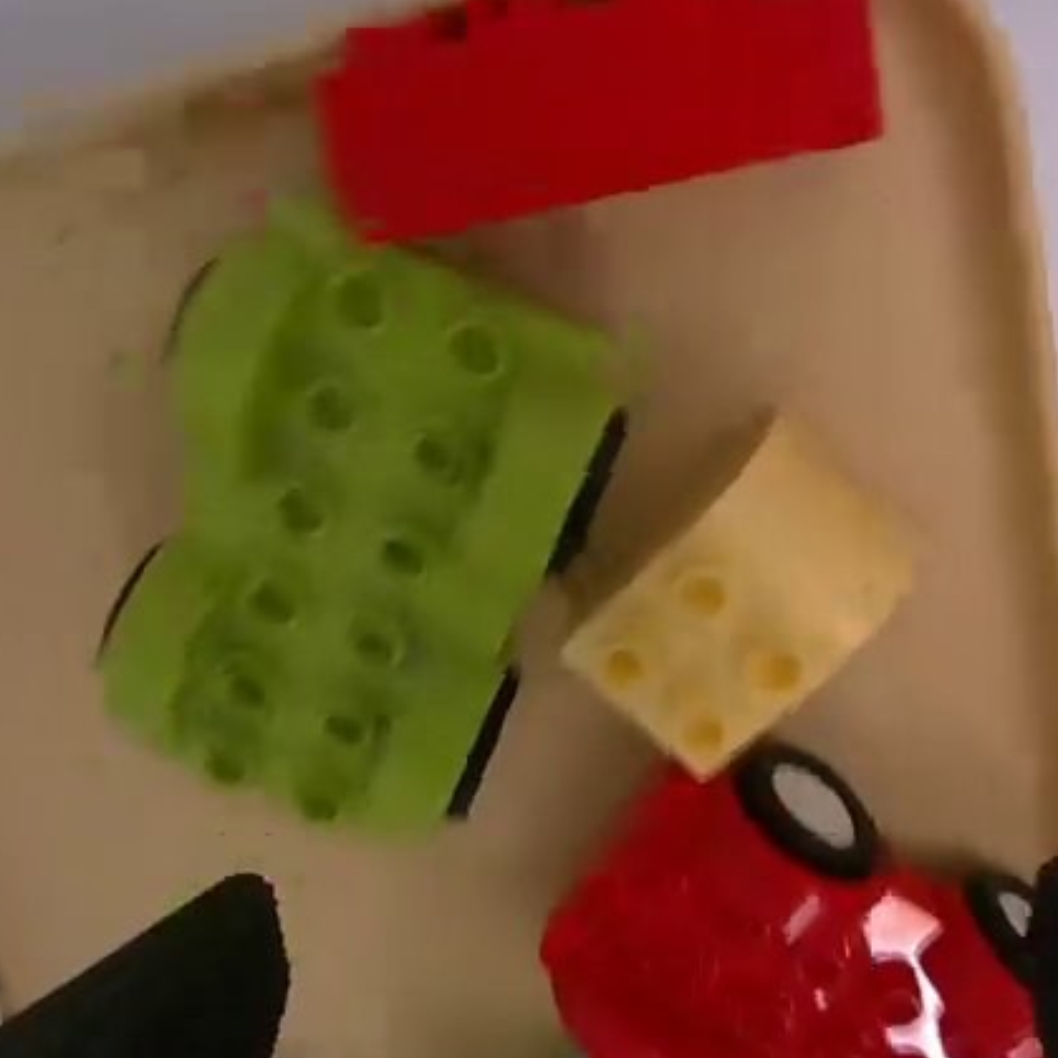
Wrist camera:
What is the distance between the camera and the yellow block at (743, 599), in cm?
~14.2 cm
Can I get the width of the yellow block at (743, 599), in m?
~0.032 m
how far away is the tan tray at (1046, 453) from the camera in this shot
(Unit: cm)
~15.0 cm
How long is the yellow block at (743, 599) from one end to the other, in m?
~0.049 m
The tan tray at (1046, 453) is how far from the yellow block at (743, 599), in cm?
~5.3 cm
